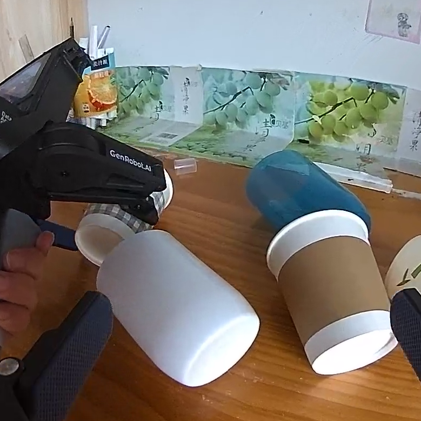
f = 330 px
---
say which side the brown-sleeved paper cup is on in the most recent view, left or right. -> right
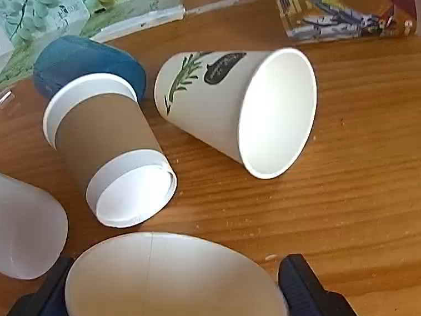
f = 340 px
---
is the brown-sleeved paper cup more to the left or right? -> left
